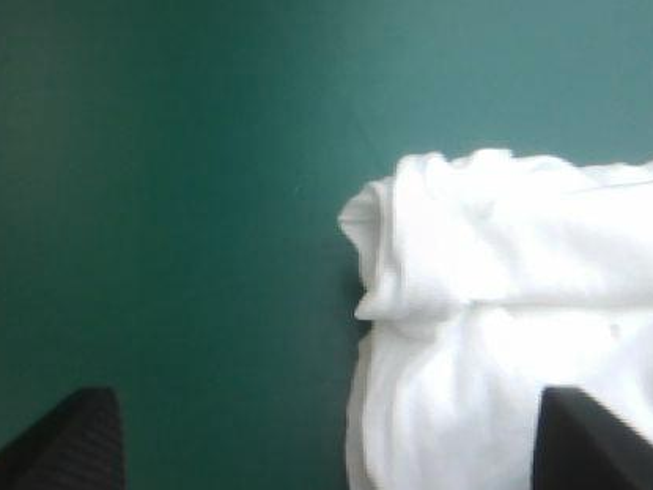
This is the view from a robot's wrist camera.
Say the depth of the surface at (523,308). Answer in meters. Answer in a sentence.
The camera is separated from the surface at (523,308) by 0.261 m.
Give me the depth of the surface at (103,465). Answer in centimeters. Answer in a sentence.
From where the picture was taken, the surface at (103,465) is about 10.9 cm away.
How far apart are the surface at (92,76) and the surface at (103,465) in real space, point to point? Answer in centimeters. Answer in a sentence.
A straight line from the surface at (92,76) to the surface at (103,465) would be 25.1 cm long.
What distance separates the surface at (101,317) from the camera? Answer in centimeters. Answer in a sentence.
Relative to the camera, the surface at (101,317) sits at a depth of 30.4 cm.
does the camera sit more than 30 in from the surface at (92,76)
no
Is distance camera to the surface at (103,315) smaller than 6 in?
no
